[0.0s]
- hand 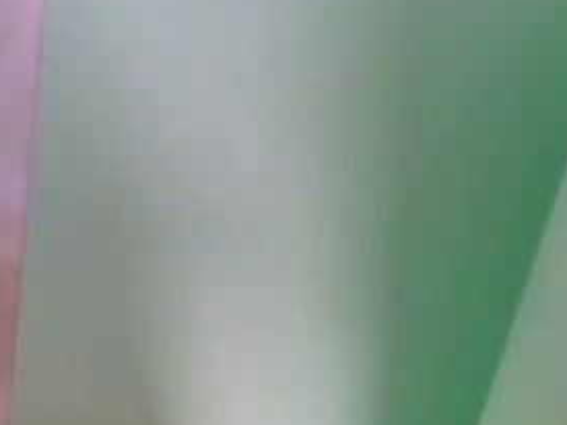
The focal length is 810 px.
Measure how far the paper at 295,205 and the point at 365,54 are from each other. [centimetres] Close to 1.8 centimetres.
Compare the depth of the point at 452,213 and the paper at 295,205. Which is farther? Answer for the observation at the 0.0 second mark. The point at 452,213, I'd say.
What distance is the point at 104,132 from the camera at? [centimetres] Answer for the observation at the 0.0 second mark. The camera is 7.0 centimetres from the point at 104,132.
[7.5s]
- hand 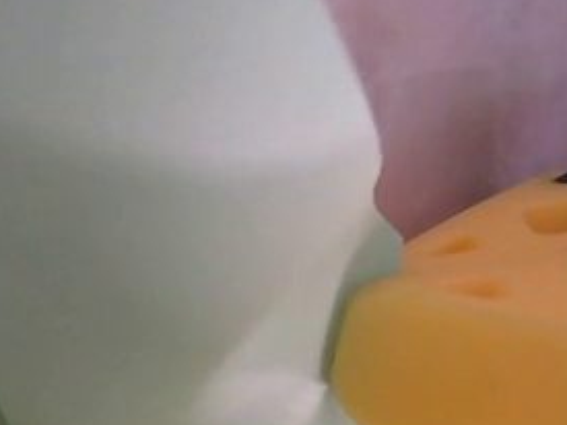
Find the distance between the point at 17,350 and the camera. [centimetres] Approximately 7.6 centimetres.
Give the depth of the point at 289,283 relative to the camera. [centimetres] Around 9.6 centimetres.
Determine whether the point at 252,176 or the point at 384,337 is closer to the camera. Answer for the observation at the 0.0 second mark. It looks like the point at 252,176 is nearer.
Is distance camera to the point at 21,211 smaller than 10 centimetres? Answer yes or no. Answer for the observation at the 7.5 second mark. Yes
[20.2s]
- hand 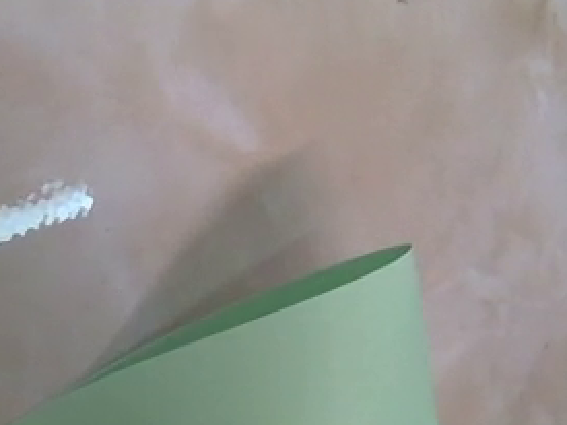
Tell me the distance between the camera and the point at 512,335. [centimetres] The point at 512,335 sits about 15.8 centimetres away.
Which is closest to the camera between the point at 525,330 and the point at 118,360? Looks like the point at 118,360.
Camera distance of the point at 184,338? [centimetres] The camera is 9.7 centimetres from the point at 184,338.
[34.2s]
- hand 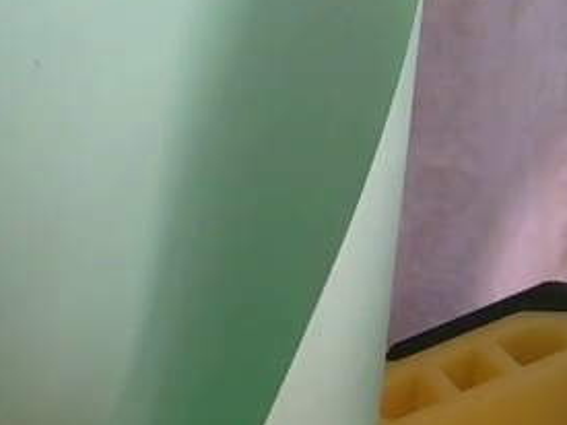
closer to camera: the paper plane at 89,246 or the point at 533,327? The paper plane at 89,246 sits closer.
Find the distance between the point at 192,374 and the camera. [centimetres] Roughly 8.8 centimetres.
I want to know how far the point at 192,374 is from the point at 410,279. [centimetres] Approximately 8.7 centimetres.
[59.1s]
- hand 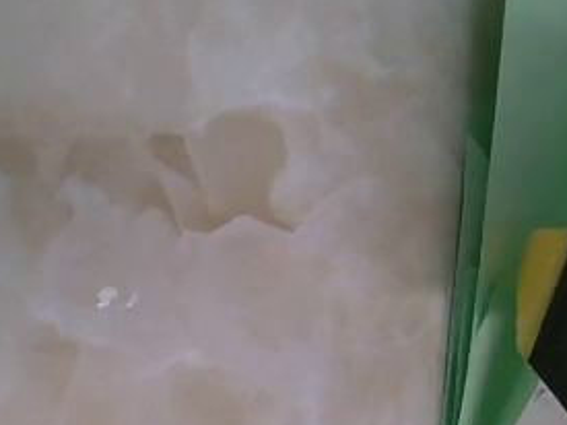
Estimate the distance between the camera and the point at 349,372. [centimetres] Roughly 21.2 centimetres from the viewpoint.
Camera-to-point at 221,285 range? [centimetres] Around 18.0 centimetres.
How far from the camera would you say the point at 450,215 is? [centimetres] About 24.6 centimetres.
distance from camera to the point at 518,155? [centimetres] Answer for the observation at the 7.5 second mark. Somewhere near 13.4 centimetres.
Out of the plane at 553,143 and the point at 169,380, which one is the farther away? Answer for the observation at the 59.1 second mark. The plane at 553,143 is further away.
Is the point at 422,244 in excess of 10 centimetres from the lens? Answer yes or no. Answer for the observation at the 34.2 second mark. Yes
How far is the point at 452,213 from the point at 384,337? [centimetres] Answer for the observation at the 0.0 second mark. Best guess: 1.9 centimetres.
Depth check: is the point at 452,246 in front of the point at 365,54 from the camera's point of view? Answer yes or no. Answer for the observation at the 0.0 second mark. No
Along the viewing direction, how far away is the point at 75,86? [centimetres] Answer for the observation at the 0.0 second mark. About 6.6 centimetres.
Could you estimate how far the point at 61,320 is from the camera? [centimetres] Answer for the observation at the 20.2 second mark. Looks like 8.9 centimetres.
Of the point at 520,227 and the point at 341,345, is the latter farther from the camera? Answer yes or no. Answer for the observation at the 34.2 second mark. No
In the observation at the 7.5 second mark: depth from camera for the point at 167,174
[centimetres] 8.3 centimetres, roughly.
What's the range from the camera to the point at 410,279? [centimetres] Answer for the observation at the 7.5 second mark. Around 9.9 centimetres.
